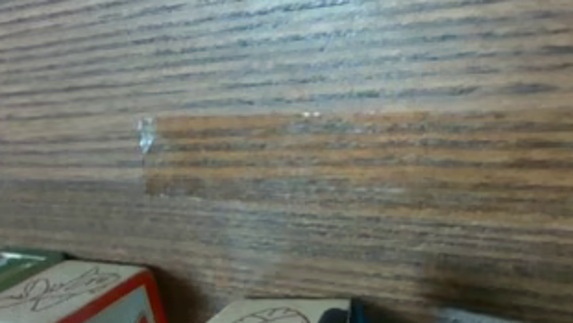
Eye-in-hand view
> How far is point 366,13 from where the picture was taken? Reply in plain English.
Roughly 0.093m from the viewpoint.
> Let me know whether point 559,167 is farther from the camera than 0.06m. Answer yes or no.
Yes.
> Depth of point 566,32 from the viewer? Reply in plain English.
That's 0.077m.
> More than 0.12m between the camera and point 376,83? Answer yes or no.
No.
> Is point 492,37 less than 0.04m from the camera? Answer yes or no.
No.
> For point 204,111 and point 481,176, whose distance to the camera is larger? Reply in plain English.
The more distant is point 204,111.
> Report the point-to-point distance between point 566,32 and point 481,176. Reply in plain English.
About 0.025m apart.
